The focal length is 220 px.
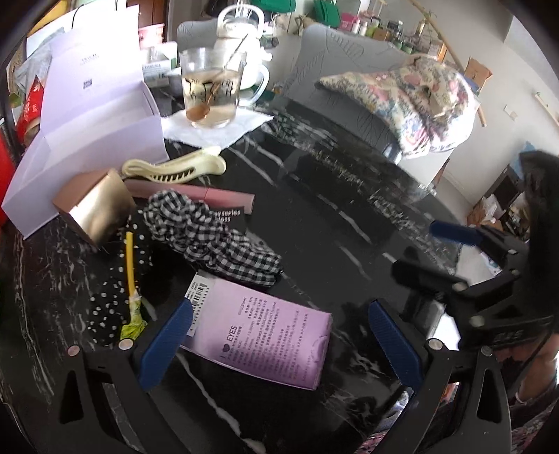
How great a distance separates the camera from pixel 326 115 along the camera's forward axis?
48.6cm

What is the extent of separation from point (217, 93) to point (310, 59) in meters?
0.44

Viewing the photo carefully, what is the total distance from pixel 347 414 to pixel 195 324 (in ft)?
0.38

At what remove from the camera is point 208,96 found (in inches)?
8.22

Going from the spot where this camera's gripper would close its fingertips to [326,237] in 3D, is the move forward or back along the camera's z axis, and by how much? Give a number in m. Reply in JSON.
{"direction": "forward", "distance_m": 0.050}

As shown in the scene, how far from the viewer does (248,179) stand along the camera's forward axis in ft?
0.68

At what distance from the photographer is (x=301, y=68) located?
47.4 cm

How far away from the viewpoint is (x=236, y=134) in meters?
0.25

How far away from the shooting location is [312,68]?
18.04 inches

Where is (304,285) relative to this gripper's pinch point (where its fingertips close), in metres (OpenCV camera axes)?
(0.019, 0.001, 0.022)

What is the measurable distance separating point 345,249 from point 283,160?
0.405ft

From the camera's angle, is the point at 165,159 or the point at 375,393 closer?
the point at 375,393

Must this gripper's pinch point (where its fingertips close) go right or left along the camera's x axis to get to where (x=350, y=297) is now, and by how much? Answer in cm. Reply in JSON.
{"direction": "right", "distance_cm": 5.5}

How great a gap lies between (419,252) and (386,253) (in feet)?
0.16

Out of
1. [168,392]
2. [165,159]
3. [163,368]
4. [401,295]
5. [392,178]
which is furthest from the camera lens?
[392,178]

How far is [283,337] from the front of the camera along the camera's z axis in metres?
0.11

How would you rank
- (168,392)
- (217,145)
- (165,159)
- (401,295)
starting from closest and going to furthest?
(168,392) → (401,295) → (165,159) → (217,145)

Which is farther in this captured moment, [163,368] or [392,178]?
[392,178]

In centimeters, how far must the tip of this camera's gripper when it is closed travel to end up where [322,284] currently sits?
4.1

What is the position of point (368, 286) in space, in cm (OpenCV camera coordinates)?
(7.3, 4.1, 16.0)

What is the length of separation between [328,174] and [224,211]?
0.448 ft

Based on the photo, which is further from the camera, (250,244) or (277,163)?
(277,163)

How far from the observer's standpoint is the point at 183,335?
0.295ft

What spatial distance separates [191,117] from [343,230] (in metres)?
0.24

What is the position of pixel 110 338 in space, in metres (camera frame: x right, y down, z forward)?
(-0.106, 0.065, 0.093)

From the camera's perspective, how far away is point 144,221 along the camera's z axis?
11.6cm

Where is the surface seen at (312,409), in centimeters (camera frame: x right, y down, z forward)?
(2.2, 11.0, 10.2)
